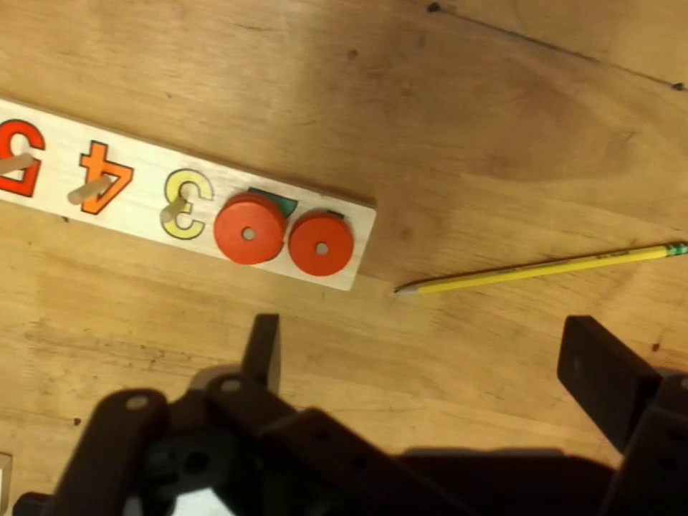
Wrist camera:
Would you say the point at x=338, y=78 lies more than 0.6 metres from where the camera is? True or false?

False

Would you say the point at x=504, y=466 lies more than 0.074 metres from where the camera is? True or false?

True

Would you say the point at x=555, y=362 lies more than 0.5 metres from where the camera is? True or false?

False

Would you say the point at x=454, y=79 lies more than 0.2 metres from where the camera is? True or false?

True

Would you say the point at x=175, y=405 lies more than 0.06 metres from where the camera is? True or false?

True

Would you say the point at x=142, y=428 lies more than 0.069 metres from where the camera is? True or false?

True

